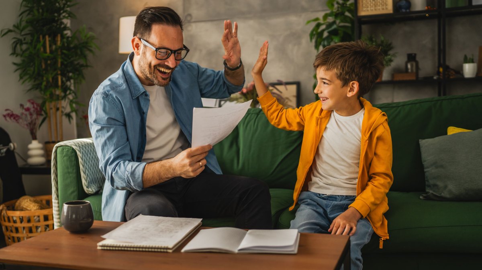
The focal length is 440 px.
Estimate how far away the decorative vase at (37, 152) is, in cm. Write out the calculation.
Endpoints: (36, 139), (36, 165)
Actual size ~ 18.7 cm
Size in the image = 165 - 139 = 26 px
Depth = focal length * actual size / size in the image = 440 * 18.7 / 26 = 316.5 cm
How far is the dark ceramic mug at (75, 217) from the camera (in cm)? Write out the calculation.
Endpoints: (60, 216), (93, 216)
Actual size ~ 9.7 cm
Size in the image = 93 - 60 = 33 px
Depth = focal length * actual size / size in the image = 440 * 9.7 / 33 = 129.3 cm
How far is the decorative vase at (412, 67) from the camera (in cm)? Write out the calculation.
Endpoints: (415, 53), (415, 79)
Actual size ~ 20.1 cm
Size in the image = 79 - 53 = 26 px
Depth = focal length * actual size / size in the image = 440 * 20.1 / 26 = 340.2 cm
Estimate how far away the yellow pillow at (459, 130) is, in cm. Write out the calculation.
Endpoints: (446, 134), (472, 130)
Actual size ~ 11.8 cm
Size in the image = sqrt((472 - 446)**2 + (134 - 130)**2) = 26 px
Depth = focal length * actual size / size in the image = 440 * 11.8 / 26 = 199.7 cm
